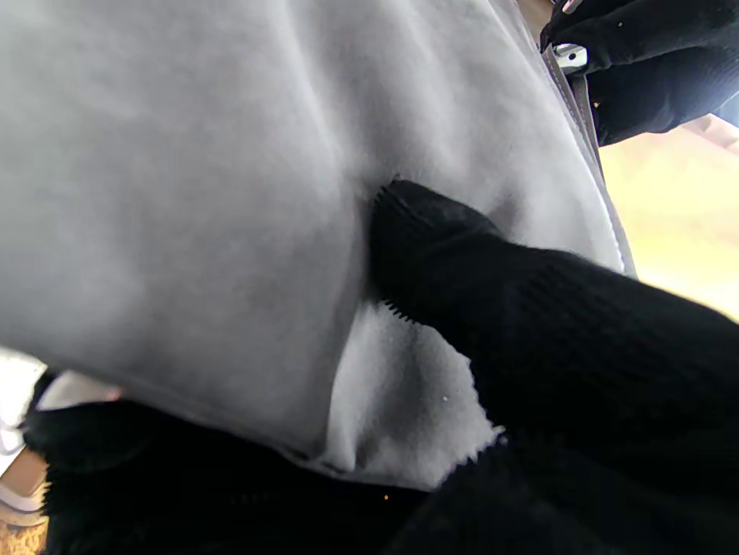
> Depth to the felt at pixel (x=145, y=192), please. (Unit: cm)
6.6 centimetres from the camera.
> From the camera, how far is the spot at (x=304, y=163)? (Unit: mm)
Its depth is about 86 millimetres.
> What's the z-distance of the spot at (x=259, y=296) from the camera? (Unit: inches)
Around 3.0 inches.
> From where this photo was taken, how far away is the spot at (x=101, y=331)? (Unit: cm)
5.8 centimetres or so.
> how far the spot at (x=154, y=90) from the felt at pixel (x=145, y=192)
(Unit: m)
Just about 0.019 metres.
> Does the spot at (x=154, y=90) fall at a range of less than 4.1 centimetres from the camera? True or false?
false
